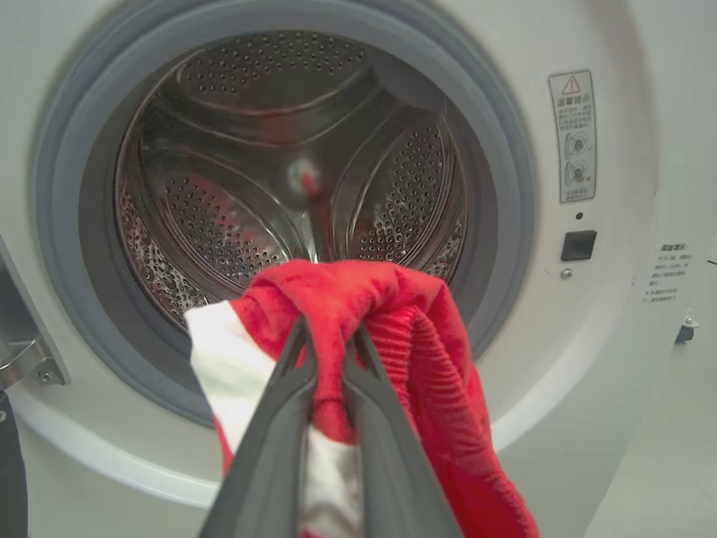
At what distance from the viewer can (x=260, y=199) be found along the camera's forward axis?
56.0 cm

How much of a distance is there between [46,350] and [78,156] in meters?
0.145

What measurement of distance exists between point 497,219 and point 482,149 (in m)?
0.047

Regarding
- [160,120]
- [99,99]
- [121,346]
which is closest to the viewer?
[99,99]

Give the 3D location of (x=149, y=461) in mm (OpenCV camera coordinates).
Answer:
(-186, 172, 303)

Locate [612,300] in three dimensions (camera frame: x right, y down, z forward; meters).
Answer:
(0.189, 0.023, 0.278)

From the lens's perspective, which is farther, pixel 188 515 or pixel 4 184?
pixel 188 515

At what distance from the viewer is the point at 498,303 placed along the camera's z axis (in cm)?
27.8

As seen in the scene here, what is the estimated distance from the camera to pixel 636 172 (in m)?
0.241

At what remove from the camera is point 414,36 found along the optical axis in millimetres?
211

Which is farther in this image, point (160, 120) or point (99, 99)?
point (160, 120)

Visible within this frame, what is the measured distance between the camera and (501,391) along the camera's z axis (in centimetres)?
31.5

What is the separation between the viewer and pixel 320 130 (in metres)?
0.524

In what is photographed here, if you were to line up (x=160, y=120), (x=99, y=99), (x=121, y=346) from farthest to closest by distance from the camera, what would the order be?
(x=160, y=120)
(x=121, y=346)
(x=99, y=99)

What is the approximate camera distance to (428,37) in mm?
213

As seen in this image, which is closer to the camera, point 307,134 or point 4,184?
point 4,184

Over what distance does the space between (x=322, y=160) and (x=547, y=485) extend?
47.7 cm

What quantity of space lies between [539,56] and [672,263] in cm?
17.6

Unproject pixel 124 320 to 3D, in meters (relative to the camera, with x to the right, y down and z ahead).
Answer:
(-0.177, 0.039, 0.263)

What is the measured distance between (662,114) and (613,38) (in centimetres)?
5.3

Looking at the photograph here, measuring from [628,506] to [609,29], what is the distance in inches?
29.30

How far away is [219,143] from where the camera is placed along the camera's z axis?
0.518 metres

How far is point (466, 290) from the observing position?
0.959ft
